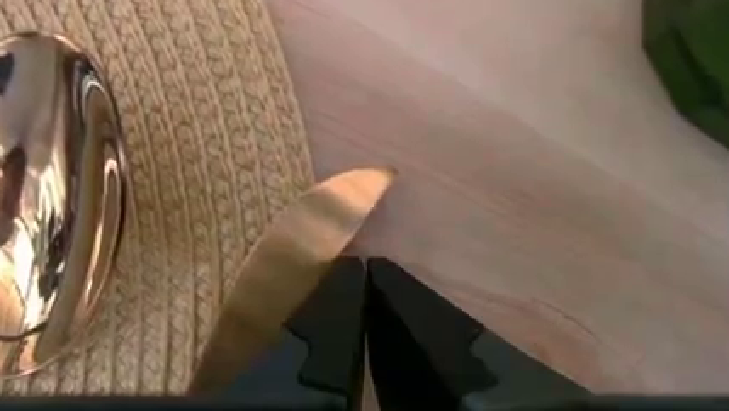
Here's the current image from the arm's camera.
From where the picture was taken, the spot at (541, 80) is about 4.4 inches away.
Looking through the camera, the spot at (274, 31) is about 4.2 inches away.
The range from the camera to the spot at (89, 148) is 3.3 inches.
